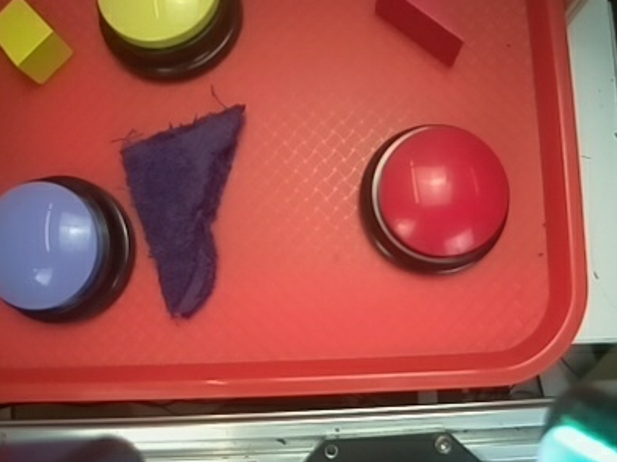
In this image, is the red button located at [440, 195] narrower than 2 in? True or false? false
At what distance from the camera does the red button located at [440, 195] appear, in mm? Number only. 282
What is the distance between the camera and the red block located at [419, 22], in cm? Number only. 30.2
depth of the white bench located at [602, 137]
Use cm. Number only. 32.8
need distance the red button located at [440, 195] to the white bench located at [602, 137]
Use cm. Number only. 13.1
